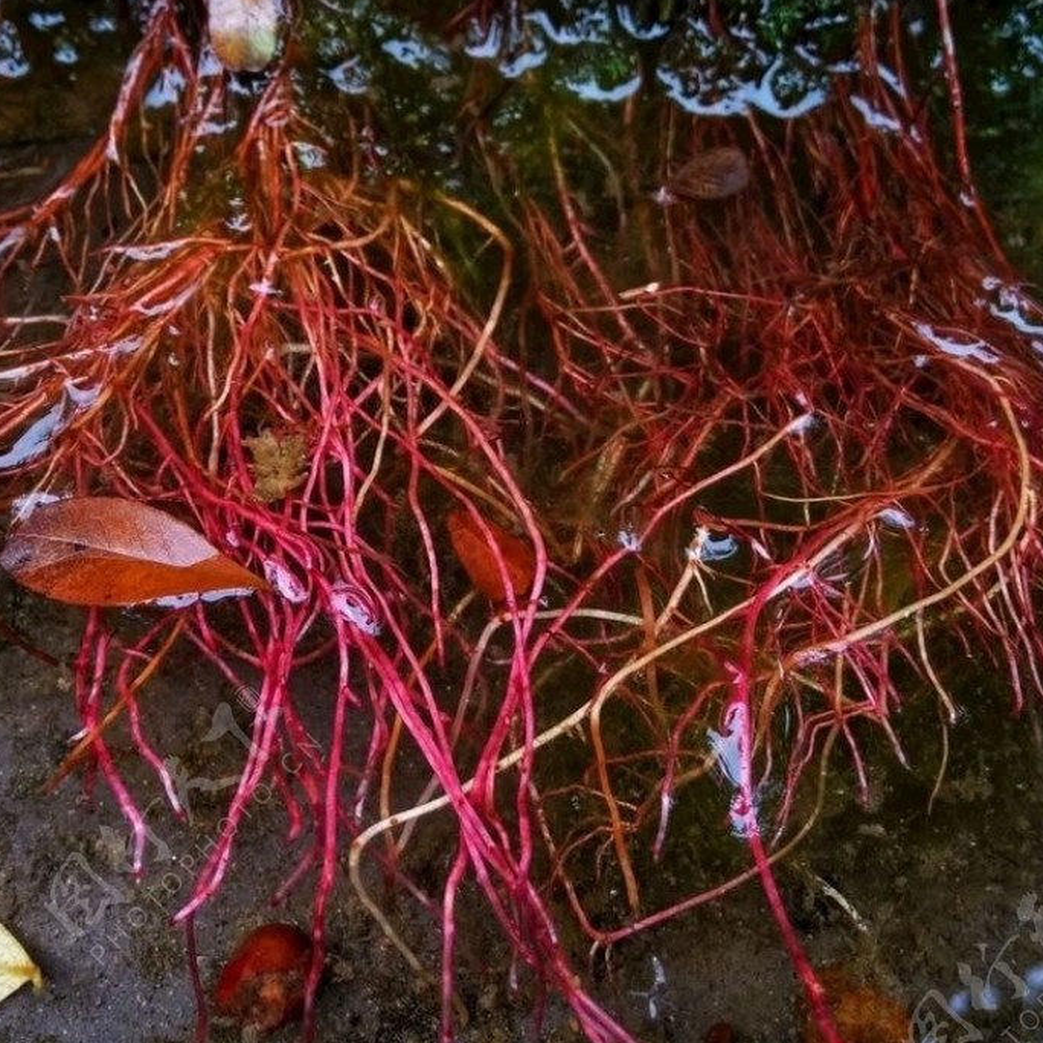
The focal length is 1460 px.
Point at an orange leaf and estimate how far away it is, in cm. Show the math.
Location: (115, 554)
Opposite edges: (5, 543), (263, 583)
Apparent size = sqrt((263 - 5)^2 + (583 - 543)^2) = 261 px
True size ≈ 6.4 cm
Depth = focal length * true size / apparent size = 1460 * 6.4 / 261 = 35.8 cm
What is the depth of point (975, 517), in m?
0.377
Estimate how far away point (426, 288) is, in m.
0.403
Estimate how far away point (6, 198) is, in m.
0.411
